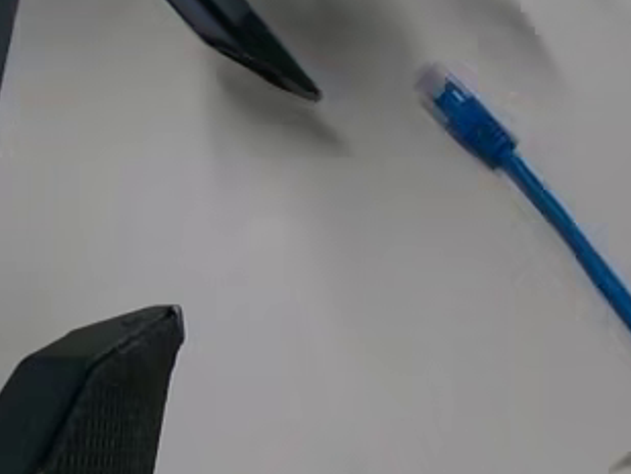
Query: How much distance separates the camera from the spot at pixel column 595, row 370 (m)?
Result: It's roughly 0.187 meters from the lens.
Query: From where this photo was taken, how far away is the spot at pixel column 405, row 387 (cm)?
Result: The spot at pixel column 405, row 387 sits about 19.3 centimeters away.
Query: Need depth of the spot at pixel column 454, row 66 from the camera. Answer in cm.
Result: Roughly 26.4 centimeters.
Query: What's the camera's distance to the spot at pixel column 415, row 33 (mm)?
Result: It's 277 millimeters away.
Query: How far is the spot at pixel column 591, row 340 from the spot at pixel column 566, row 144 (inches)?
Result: Roughly 2.7 inches in a straight line.
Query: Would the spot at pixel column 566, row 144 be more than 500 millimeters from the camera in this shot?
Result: nope
